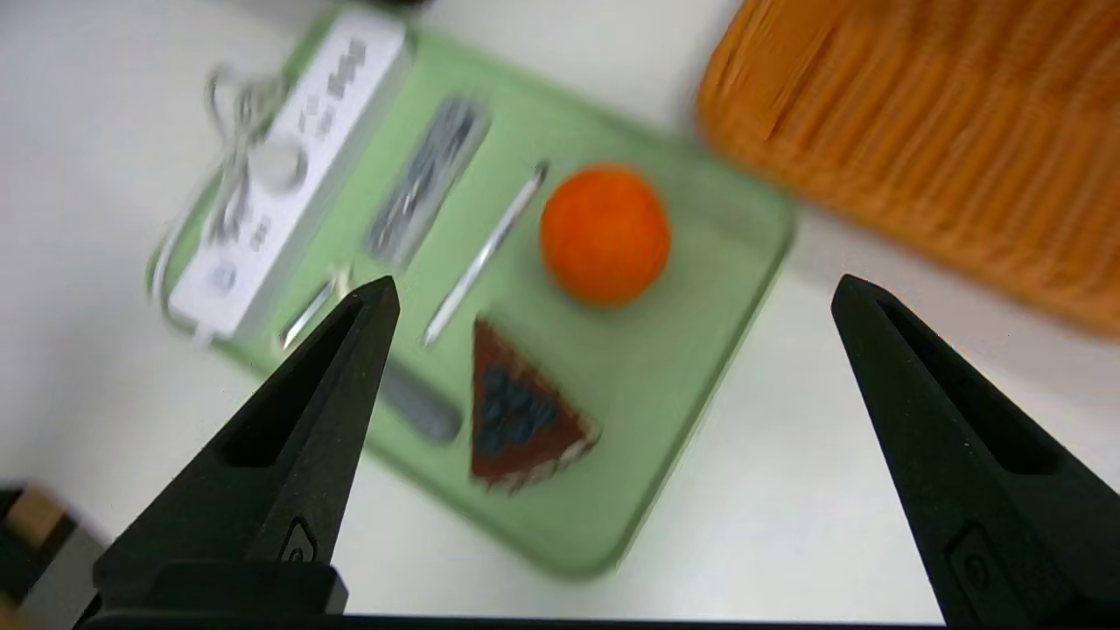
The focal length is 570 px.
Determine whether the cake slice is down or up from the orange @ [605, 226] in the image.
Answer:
Down.
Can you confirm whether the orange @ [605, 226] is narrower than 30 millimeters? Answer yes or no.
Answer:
No.
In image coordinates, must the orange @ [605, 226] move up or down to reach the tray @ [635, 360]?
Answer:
Down.
